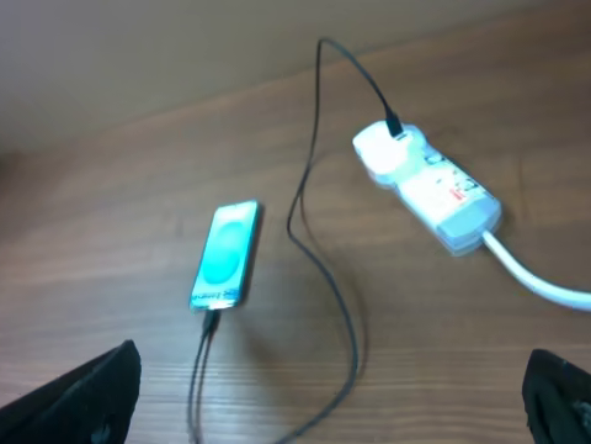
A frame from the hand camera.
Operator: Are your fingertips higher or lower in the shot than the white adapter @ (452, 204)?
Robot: The fingertips are lower in the shot.
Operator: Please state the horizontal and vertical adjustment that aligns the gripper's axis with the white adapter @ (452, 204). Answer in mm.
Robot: You'd move 120 mm to the right and 82 mm down.
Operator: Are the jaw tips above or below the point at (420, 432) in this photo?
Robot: In the photo, the jaw tips are above the point at (420, 432).
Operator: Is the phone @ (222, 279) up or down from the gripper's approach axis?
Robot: To aim directly at the phone @ (222, 279), the end effector must shift, in its own frame, down.
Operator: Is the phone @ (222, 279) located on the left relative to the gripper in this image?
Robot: yep
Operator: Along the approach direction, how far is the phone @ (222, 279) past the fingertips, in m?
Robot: It's 0.328 m.
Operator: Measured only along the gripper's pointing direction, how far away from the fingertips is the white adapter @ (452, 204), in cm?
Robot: 30.5 cm along the approach axis.
